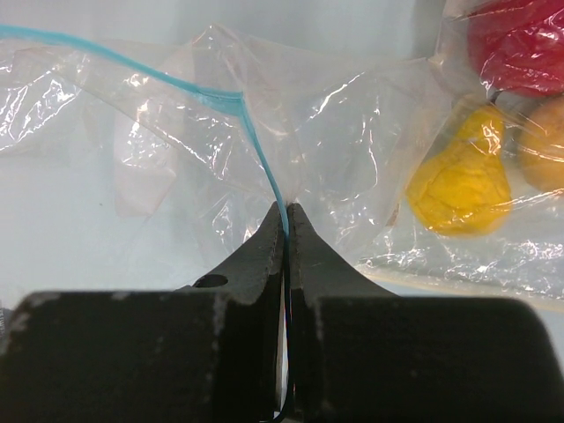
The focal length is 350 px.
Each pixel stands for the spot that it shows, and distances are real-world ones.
Euclidean pixel <425, 53>–pixel <18, 144>	0.376 m
pixel <234, 153> depth estimate	0.317 m
pixel <171, 40> / pixel <425, 31> distance	0.212 m
nearest pick (pixel <425, 31>, pixel <536, 73>)	pixel <536, 73>
distance pixel <538, 254> to pixel <536, 73>	0.126 m
farther one between pixel <18, 144> and pixel <425, 53>	pixel <18, 144>
depth of pixel <538, 254>	0.242 m
